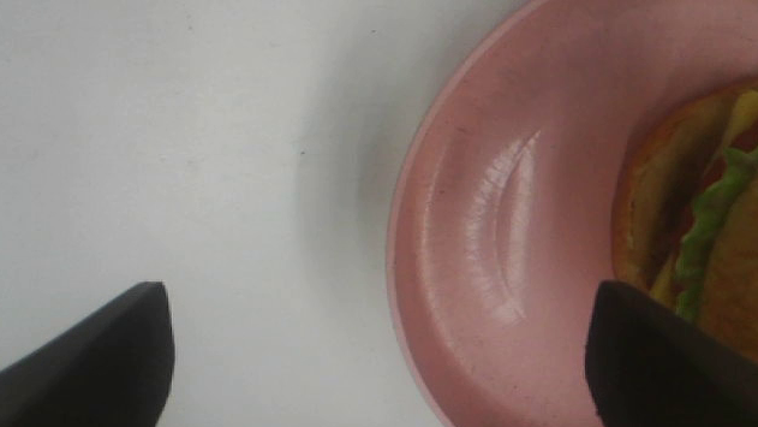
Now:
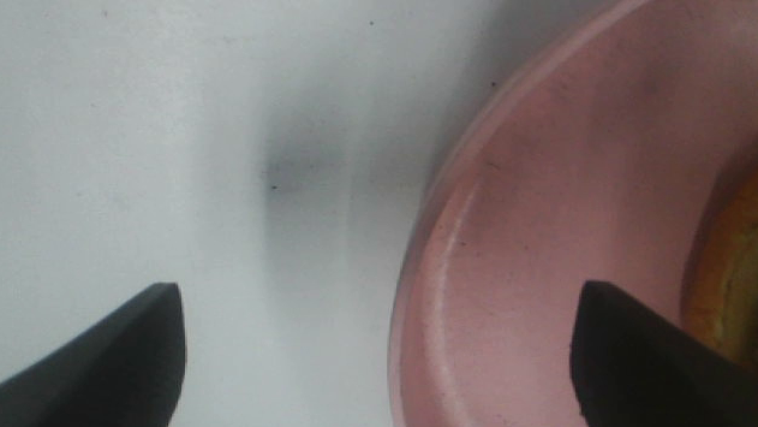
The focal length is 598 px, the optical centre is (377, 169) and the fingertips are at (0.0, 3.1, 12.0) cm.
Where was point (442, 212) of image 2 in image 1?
[425, 163]
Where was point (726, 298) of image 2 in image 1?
[631, 215]
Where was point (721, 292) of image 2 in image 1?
[628, 211]
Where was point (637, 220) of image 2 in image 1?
[574, 165]
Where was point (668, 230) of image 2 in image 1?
[599, 171]
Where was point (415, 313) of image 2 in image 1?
[406, 244]
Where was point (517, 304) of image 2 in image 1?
[484, 241]
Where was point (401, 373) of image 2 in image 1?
[398, 295]
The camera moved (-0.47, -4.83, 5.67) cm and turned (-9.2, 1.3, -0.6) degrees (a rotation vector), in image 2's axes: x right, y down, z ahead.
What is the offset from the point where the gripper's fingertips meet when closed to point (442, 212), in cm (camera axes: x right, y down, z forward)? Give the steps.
In image 1: (425, 163)
Lens distortion: small
Without the rotation = (425, 163) rotated by (9.2, -1.3, 0.6) degrees = (413, 67)
Shift in y = 67 - 212 = -145 px
Pixels from centre = 67 - 169 = -102 px
Depth = (focal length * move down - pixels from centre * move ahead) / shift = (598 * (-4.83) - (-102) * 5.67) / (-145) = (-2888.34 - (-578.34)) / (-145) = -2310 / (-145) = 15.9 cm
Right of the camera = (x - centre x) * depth / focal length = (442 - 377) * 15.9 / 598 = 1.7 cm
Down from the camera = (y - centre y) * depth / focal length = (212 - 169) * 15.9 / 598 = 1.1 cm
Offset = (right, down, depth) - fingertips = (1.7, 1.1, 15.9) - (0.0, 3.1, 12.0) = (1.7, -2.0, 3.9) cm
Between the fingers? no
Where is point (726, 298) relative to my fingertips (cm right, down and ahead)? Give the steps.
In image 1: (631, 215)
Lens distortion: small
Without the rotation = (631, 215) rotated by (9.2, -1.3, 0.6) degrees = (615, 121)
Shift in y = 121 - 298 = -177 px
Pixels from centre = 121 - 169 = -48 px
Depth = (focal length * move down - pixels from centre * move ahead) / shift = (598 * (-4.83) - (-48) * 5.67) / (-177) = (-2888.34 - (-272.16)) / (-177) = -2616.18 / (-177) = 14.8 cm
Right of the camera ≈ 8.5 cm
Down from the camera ≈ 3.1 cm
Offset = (right, down, depth) - fingertips = (8.5, 3.1, 14.8) - (0.0, 3.1, 12.0) = (8.5, 0.0, 2.8) cm
Between the fingers? no
